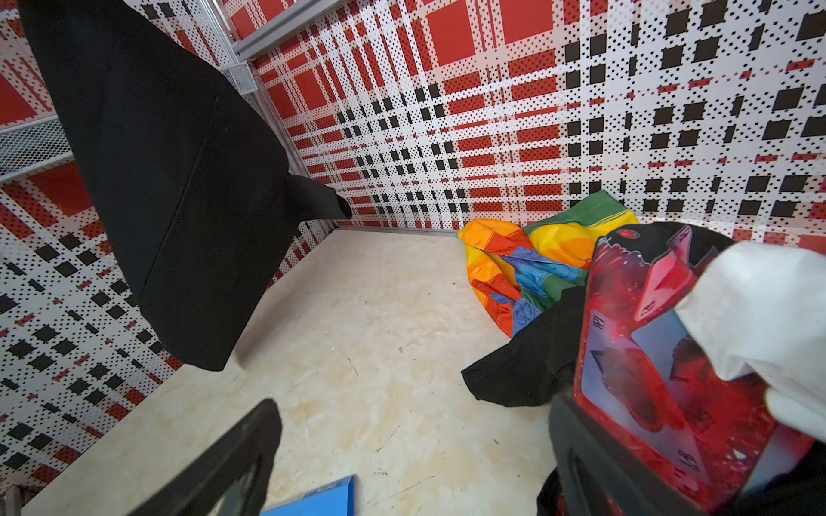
* **L/R of the smaller black garment seen at (526, 371) w.r.t. gripper:** Right
* **remaining gripper advance to the white cloth seen at (753, 310):** 6.9cm
* **fingertips → the rainbow-striped cloth seen at (526, 262):** 40.5cm
* **the smaller black garment seen at (526, 371) distance along gripper axis:** 17.9cm
* **the white cloth seen at (753, 310) horizontal side vs hand:** Right
